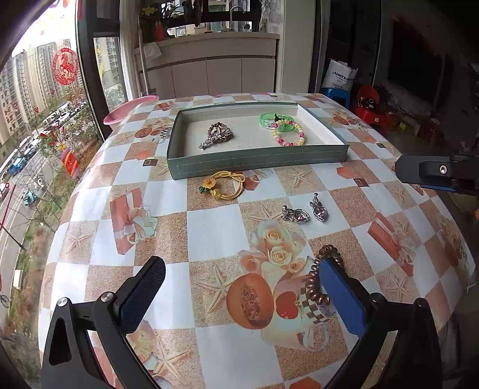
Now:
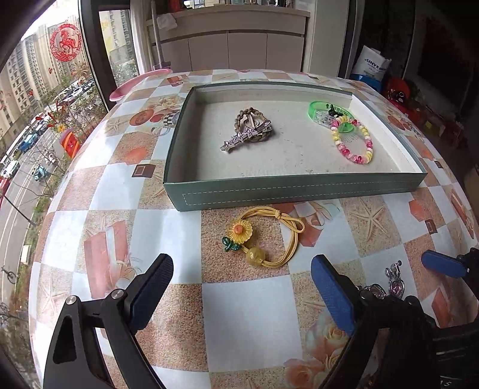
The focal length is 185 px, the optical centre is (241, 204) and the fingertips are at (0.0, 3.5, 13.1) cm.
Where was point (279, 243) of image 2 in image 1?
[232, 189]
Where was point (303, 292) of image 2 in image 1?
[247, 212]
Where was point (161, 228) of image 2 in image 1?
[163, 188]
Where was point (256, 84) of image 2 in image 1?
[225, 106]
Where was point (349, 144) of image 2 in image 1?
[286, 137]
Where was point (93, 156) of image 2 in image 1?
[111, 157]
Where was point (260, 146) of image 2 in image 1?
[223, 144]
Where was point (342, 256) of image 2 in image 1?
[274, 195]
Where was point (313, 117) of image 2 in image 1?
[262, 124]
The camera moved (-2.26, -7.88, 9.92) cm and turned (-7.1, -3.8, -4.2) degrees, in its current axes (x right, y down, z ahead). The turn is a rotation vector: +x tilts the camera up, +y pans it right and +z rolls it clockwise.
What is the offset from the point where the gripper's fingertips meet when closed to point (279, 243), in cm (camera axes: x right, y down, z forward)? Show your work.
Match in image 1: (232, 189)
Lens distortion: small
Without the rotation = (232, 189) rotated by (7.1, 3.8, 4.2) degrees = (246, 165)
Disparity in y = 165 − 243 = -78 px
Pixels from centre = 165 − 204 = -39 px
Depth = (focal length × move down − pixels from centre × move ahead) / disparity = (185 × (-7.88) − (-39) × 9.92) / (-78) = (-1457.8 − (-386.88)) / (-78) = -1070.92 / (-78) = 13.7 cm
Right of the camera = (x − centre x) × depth / focal length = (279 − 241) × 13.7 / 185 = 2.8 cm
Down from the camera = (y − centre y) × depth / focal length = (243 − 204) × 13.7 / 185 = 2.9 cm
From the fingertips = (right, down, depth) − fingertips = (2.8, 2.9, 13.7) − (0.0, 3.5, 13.1) = (2.8, -0.6, 0.6) cm
Between the fingers? maybe
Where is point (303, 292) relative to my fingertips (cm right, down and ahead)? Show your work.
Match in image 1: (247, 212)
Lens distortion: too large to triangulate
Depth ≈ 11.5 cm
Right of the camera ≈ 4.4 cm
Down from the camera ≈ 6.2 cm
From the fingertips = (right, down, depth) − fingertips = (4.4, 6.2, 11.5) − (0.0, 3.5, 13.1) = (4.4, 2.7, -1.6) cm
Between the fingers? no
